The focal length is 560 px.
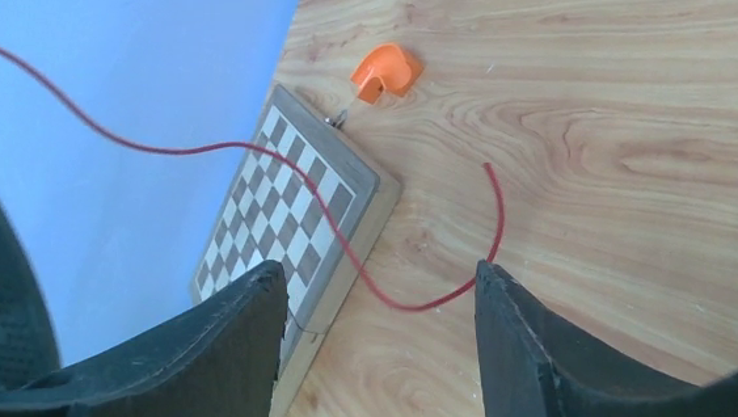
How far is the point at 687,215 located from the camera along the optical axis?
0.839ft

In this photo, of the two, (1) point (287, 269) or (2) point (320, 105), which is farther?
(2) point (320, 105)

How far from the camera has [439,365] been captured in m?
0.363

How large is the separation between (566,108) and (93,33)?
0.583 metres

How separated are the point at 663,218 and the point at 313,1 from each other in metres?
0.559

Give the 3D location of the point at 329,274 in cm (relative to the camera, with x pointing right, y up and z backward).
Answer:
(-3.1, -5.3, -45.7)

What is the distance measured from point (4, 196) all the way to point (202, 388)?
0.705m

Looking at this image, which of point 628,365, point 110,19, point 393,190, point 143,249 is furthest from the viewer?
point 143,249

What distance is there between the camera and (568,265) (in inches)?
11.94

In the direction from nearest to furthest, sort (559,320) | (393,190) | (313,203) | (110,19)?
(559,320) < (393,190) < (313,203) < (110,19)

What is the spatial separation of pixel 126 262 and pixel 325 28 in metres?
0.397

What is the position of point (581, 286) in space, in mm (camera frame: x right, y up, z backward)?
(113, -41, -293)

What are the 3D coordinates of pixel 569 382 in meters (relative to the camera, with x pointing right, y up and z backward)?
(0.025, -0.021, -0.067)

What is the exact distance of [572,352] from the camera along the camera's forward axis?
8.3 cm

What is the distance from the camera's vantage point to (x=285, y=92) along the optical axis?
64.0 centimetres

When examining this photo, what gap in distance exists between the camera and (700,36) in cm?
27.3

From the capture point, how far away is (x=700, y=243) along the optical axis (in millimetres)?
247

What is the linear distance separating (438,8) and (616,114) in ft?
0.731

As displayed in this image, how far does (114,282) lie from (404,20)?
508 millimetres

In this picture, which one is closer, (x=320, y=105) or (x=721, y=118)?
(x=721, y=118)

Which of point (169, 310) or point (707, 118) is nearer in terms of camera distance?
point (707, 118)

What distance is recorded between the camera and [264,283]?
0.423 ft

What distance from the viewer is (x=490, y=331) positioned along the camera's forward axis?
11.3 centimetres
